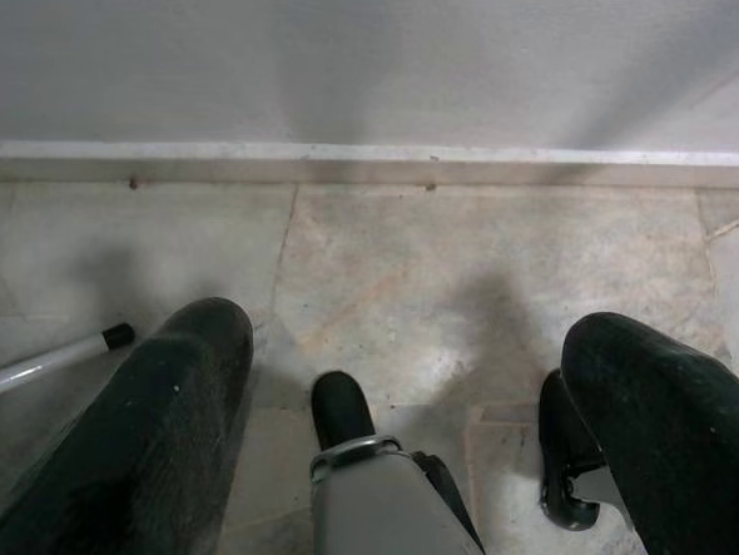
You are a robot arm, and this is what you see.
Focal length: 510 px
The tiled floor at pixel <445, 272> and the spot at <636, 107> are 28.7 centimetres apart.
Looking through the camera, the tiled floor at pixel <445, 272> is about 66.7 centimetres away.
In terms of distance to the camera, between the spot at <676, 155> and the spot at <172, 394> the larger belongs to the spot at <676, 155>.
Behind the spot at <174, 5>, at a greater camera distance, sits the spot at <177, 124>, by 17.6 centimetres.
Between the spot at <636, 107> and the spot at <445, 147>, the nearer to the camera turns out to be the spot at <636, 107>.
